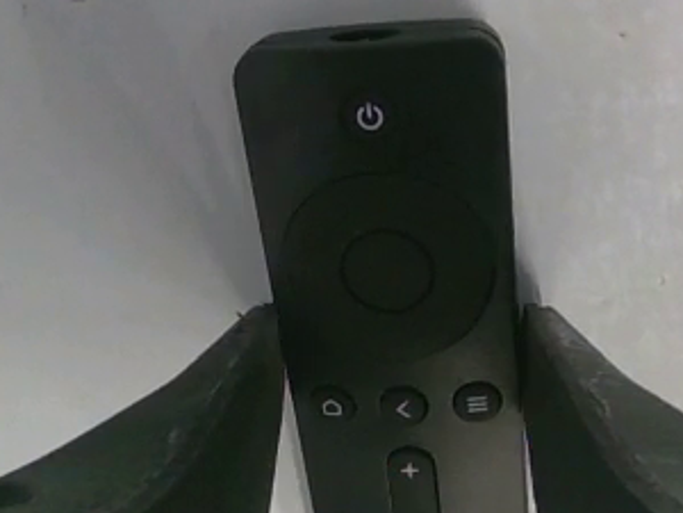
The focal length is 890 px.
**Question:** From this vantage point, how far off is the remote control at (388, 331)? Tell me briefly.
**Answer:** Looks like 13.5 centimeters.

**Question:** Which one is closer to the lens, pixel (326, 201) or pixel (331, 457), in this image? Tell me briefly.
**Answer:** Pixel (326, 201) is the nearer one.

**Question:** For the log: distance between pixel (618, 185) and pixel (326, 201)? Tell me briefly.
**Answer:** Somewhere around 4.6 centimeters.

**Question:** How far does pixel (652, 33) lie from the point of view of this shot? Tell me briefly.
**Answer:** Its depth is about 12.3 centimeters.

